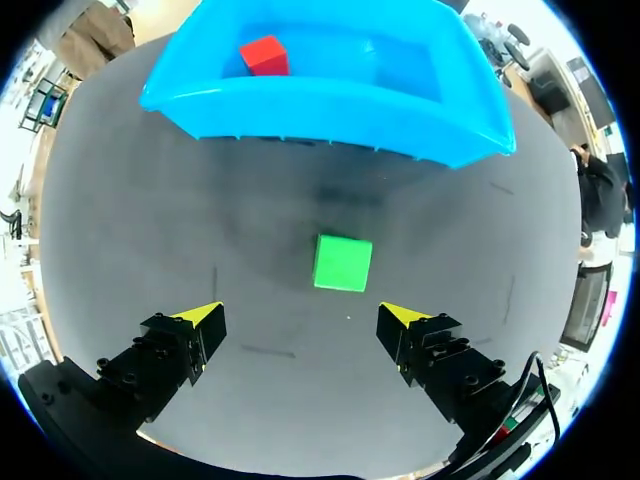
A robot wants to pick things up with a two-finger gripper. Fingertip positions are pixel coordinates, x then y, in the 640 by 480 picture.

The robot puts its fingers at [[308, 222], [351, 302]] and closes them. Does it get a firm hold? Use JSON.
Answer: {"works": true}

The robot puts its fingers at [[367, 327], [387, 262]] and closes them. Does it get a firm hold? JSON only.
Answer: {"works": false, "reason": "misses"}

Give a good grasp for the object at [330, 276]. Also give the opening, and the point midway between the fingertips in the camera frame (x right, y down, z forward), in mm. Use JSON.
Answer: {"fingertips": [[298, 254], [376, 265]], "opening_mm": 53, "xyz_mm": [20, 18, 139]}

